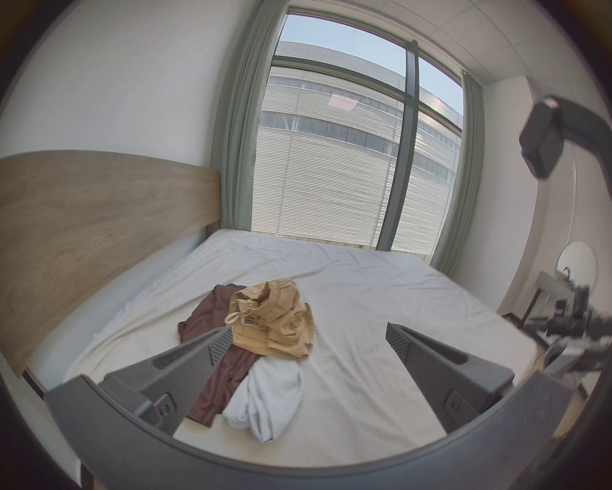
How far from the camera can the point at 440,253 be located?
1594 mm

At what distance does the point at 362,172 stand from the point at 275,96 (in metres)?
1.078

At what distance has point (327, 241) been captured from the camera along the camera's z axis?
63.66 inches

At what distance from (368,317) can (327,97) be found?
1.762 metres

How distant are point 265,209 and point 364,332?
4.117 ft

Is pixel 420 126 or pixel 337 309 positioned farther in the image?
pixel 420 126

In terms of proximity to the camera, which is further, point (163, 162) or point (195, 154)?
point (195, 154)

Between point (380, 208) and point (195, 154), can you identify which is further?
point (380, 208)

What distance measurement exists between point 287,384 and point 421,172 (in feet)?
6.580

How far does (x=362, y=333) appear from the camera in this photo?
51.5 cm

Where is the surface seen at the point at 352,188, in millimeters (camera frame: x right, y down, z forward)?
(446, -542, 1499)

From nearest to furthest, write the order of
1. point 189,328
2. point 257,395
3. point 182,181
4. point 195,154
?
point 257,395 < point 189,328 < point 182,181 < point 195,154

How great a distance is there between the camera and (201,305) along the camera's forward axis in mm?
420

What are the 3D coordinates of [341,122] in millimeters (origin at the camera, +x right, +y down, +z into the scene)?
(327, -1134, 1296)

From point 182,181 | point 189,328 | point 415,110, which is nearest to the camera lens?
point 189,328

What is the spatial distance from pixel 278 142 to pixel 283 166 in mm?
224

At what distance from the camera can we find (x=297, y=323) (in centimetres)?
44.1

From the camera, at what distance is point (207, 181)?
99.3 cm

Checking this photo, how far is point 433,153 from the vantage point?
54.57 inches

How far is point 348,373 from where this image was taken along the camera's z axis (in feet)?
1.210

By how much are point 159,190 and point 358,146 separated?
156.6 centimetres

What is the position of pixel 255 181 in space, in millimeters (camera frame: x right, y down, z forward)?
(-446, -562, 1368)

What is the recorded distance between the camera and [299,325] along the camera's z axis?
17.33 inches
